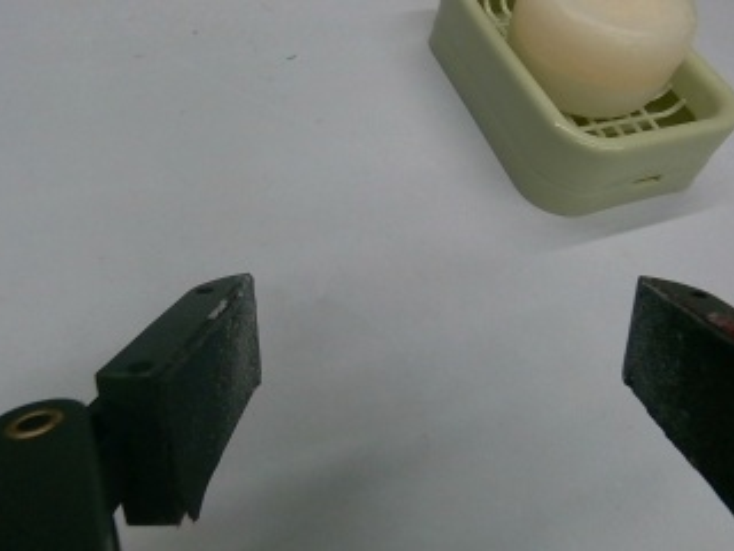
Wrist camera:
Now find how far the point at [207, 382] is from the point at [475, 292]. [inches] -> 4.3 inches.
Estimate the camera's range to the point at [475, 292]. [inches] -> 6.5 inches.
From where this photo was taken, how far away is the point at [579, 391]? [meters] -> 0.150 meters.
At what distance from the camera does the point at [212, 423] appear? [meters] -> 0.077 meters.
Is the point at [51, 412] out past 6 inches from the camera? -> No.
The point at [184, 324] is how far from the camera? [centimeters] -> 7.8 centimeters.
